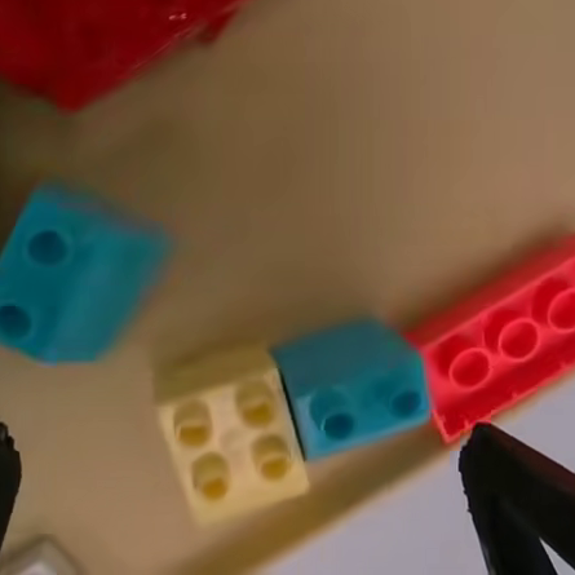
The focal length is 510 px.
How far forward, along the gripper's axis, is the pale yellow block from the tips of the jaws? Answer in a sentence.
The pale yellow block is 2.6 centimetres ahead.
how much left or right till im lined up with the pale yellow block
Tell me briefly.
0.2 centimetres to the left, roughly.
